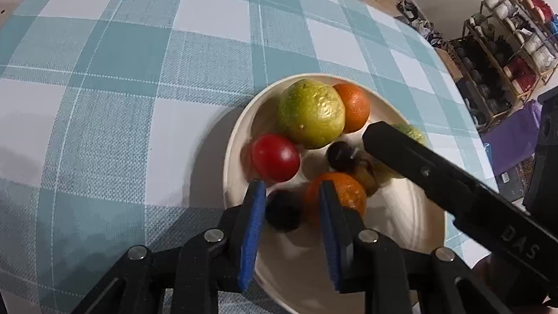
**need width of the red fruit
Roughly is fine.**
about 3 cm

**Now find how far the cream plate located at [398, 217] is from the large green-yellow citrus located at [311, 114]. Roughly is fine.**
about 13 cm

